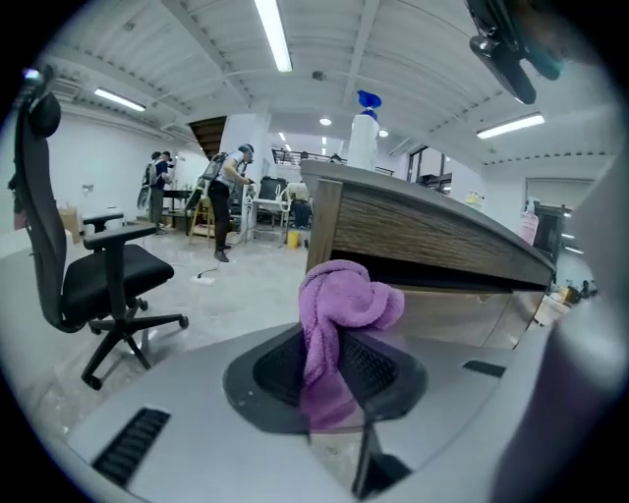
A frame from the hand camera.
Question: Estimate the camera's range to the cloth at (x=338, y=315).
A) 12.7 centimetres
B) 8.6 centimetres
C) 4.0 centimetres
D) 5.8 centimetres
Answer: B

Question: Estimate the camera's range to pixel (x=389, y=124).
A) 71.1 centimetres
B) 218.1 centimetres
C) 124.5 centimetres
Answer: B

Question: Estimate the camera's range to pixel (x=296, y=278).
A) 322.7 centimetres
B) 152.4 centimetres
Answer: B

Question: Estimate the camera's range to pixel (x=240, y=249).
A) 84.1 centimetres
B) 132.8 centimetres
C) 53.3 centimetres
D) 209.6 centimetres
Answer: D

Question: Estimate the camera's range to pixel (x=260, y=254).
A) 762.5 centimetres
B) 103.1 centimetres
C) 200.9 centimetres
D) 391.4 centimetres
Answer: C

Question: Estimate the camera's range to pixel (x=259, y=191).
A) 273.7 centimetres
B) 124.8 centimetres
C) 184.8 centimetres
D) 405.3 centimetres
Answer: A

